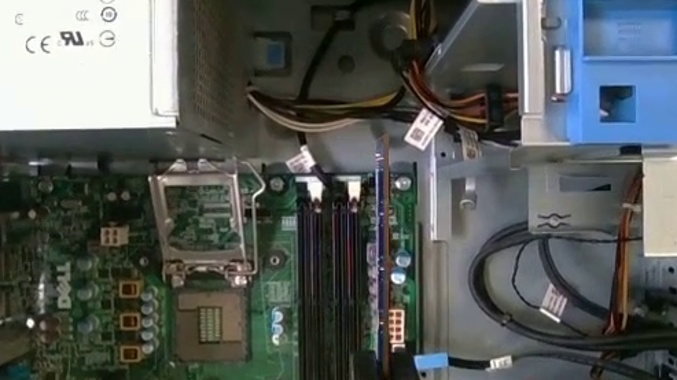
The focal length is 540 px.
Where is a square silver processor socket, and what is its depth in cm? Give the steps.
Location: (209, 324)
Edge pixels: (174, 327), (247, 325)
Size in pixels = √((247 − 174)² + (327 − 325)²) = 73 px
Real size ≈ 4.1 cm
Depth = focal length × real size / size in pixels = 540 × 4.1 / 73 = 30.3 cm
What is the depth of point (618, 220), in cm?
26.6
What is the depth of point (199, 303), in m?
0.307
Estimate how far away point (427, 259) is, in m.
0.319
